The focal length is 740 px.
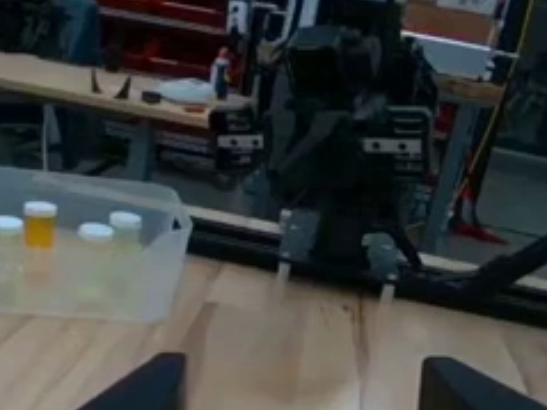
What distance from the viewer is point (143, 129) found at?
2.287m

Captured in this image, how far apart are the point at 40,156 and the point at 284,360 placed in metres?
2.948

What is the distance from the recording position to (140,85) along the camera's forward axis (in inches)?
90.49

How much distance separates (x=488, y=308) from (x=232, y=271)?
0.264 meters

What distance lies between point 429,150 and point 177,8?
3200 millimetres

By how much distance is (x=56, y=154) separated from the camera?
299.6cm

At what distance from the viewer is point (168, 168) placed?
3.392 meters

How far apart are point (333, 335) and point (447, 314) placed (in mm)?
163

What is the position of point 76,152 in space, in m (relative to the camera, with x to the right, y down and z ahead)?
(-0.790, -0.207, 2.965)

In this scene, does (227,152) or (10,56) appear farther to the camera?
(10,56)

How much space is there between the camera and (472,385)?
92mm

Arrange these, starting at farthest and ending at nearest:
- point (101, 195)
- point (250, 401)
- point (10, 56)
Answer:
point (10, 56) → point (101, 195) → point (250, 401)

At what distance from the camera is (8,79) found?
85.28 inches

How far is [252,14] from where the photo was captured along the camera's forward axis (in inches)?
87.82

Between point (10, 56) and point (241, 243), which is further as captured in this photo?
point (10, 56)

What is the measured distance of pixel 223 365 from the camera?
0.541 metres

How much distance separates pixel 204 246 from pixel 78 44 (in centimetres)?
245.2

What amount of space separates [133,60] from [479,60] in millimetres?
1730

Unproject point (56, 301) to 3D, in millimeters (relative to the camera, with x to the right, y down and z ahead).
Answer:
(-169, 75, 565)

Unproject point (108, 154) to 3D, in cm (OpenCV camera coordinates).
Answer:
(-70.5, -21.1, 316.3)

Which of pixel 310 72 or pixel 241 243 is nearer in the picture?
pixel 310 72

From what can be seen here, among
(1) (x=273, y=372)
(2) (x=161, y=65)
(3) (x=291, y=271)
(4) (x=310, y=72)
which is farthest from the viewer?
(2) (x=161, y=65)

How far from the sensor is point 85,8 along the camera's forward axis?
10.129 ft
